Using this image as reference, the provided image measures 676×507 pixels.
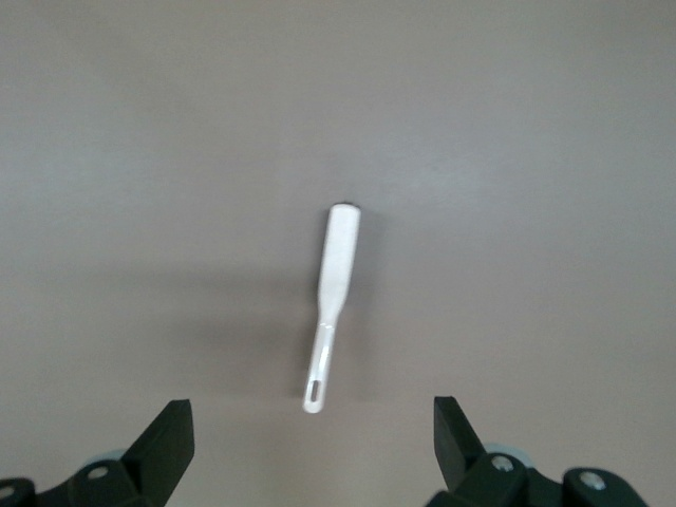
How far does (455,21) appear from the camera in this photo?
55.9 cm

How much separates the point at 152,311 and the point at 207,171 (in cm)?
22.5

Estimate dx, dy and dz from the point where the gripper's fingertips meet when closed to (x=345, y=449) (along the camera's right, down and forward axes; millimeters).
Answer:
(19, 235, 454)

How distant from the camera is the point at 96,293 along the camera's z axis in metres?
0.614

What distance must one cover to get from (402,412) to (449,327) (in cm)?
14.5

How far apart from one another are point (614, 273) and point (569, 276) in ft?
0.205

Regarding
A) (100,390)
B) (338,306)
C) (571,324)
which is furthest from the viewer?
(100,390)

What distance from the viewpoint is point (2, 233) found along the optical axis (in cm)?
61.2

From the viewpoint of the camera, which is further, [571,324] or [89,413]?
[89,413]

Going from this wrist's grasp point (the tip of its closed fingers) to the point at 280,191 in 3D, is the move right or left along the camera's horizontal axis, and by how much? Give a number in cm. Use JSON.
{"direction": "left", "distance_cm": 7.6}

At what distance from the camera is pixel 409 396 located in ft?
1.988

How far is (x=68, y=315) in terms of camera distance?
61.9 cm

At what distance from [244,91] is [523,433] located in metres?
0.644

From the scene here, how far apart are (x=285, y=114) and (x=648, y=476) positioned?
2.461 feet

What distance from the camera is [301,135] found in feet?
1.905

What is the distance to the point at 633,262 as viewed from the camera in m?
0.575

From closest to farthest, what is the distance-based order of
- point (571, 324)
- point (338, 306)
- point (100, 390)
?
point (338, 306), point (571, 324), point (100, 390)

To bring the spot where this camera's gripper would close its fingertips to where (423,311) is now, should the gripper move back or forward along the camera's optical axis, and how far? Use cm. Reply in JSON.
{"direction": "forward", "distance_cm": 43.0}

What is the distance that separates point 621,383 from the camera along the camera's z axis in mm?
590

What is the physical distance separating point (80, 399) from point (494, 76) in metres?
0.780

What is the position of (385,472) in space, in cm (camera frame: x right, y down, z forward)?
(6.8, 33.1, 61.8)

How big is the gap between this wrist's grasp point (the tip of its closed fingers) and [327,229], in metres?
0.437

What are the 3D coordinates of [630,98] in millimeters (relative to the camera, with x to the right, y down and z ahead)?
(398, -215, 557)

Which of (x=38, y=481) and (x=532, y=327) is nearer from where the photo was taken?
(x=532, y=327)

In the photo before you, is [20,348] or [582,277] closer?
[582,277]

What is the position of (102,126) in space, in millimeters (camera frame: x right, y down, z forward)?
(-347, -189, 592)

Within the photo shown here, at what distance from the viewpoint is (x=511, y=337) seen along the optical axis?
59.1 centimetres
